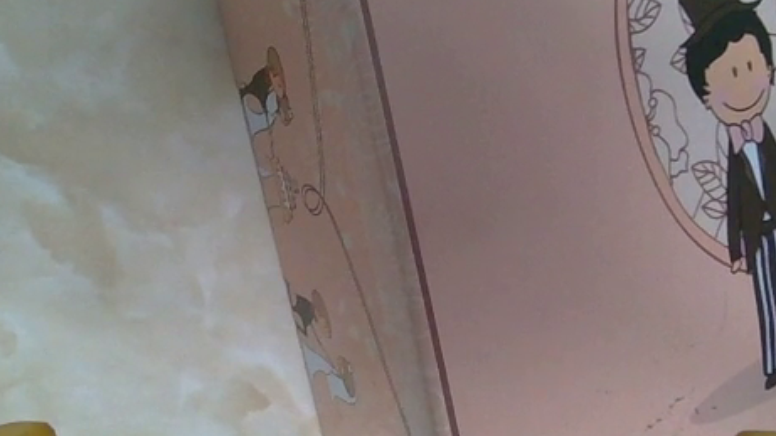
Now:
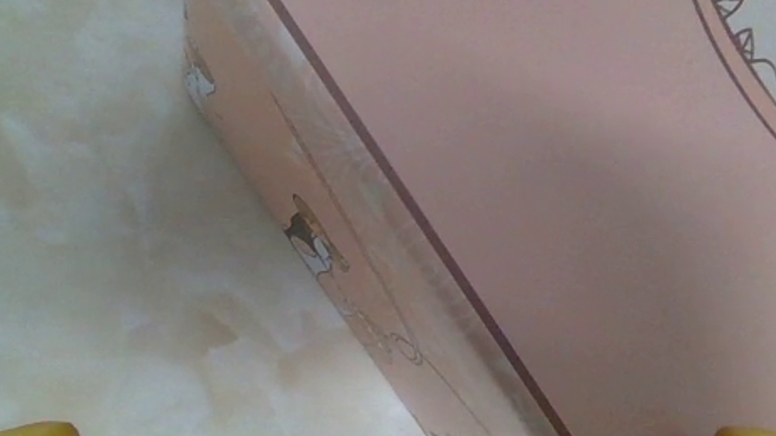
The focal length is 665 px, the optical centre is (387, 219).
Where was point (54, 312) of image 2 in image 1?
[128, 377]
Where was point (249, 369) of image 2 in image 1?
[277, 430]
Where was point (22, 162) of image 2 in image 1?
[113, 247]
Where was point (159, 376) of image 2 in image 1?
[206, 433]
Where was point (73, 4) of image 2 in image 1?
[168, 109]
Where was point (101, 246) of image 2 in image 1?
[171, 323]
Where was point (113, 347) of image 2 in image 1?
[172, 408]
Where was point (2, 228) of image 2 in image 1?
[91, 303]
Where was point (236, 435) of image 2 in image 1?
out of view
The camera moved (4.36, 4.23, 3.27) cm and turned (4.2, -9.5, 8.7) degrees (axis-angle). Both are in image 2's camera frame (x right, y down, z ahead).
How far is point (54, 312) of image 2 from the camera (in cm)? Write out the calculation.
Match in image 1: (128, 377)
Lens distortion: small
With the camera's turn undone = (128, 377) rotated by (-4.2, 9.5, -8.7) degrees = (273, 449)
Disparity in x = 273 - 54 = 219 px
Pixels from centre = 273 - 387 = -114 px
Depth = (focal length * move right - pixels from centre * move ahead) / disparity = (665 * 4.36 - (-114) * 3.27) / 219 = (2899.4 - (-372.78)) / 219 = 3272.18 / 219 = 14.9 cm
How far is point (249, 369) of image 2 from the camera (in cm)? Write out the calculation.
Match in image 1: (277, 430)
Lens distortion: small
With the camera's turn undone = (277, 430) rotated by (-4.2, 9.5, -8.7) degrees = (424, 489)
Disparity in x = 424 - 249 = 175 px
Pixels from centre = 424 - 387 = 37 px
Depth = (focal length * move right - pixels from centre * move ahead) / disparity = (665 * 4.36 - 37 * 3.27) / 175 = (2899.4 - 120.99) / 175 = 2778.41 / 175 = 15.9 cm
